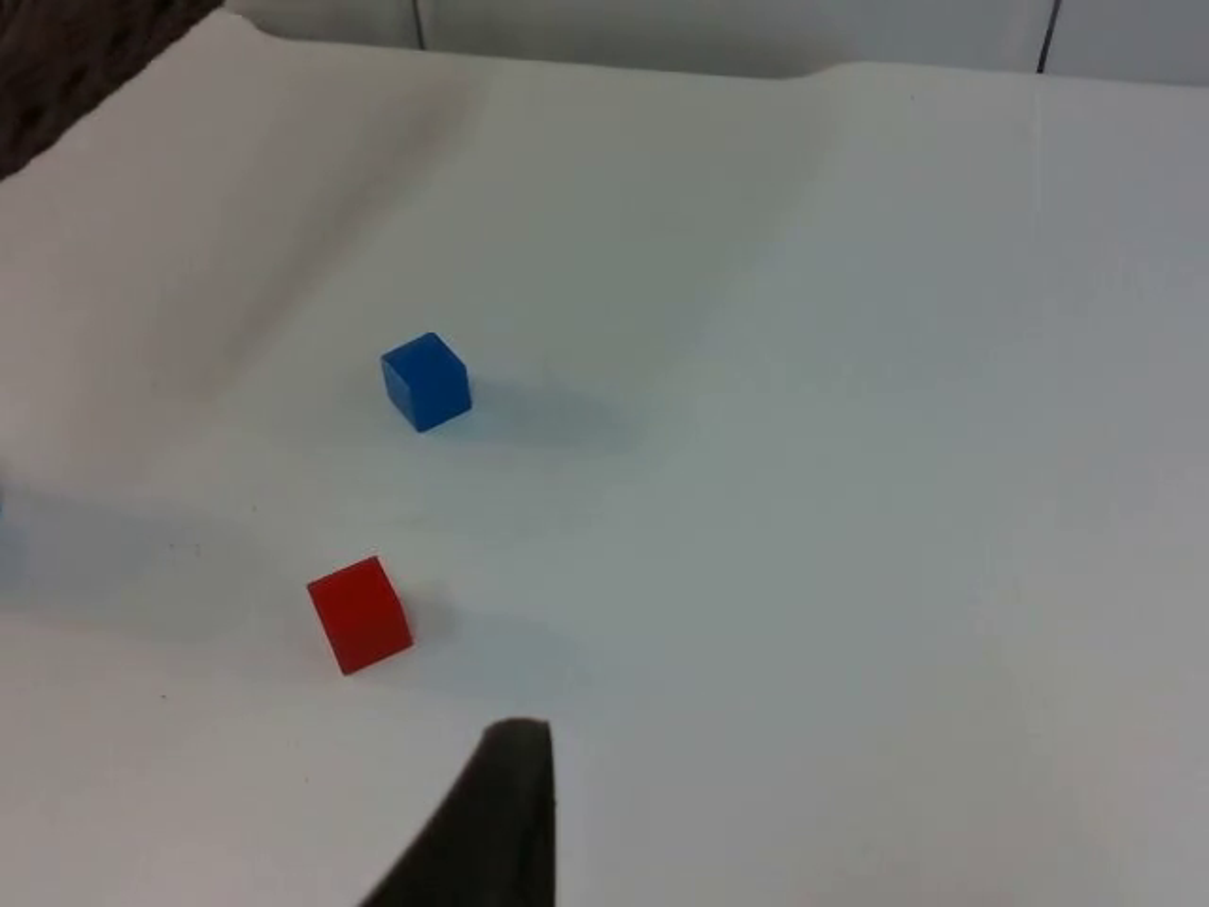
The small red cube at 361,613 measures 31 mm across.
From the lens, the small blue cube at 425,378 is about 517 mm away.
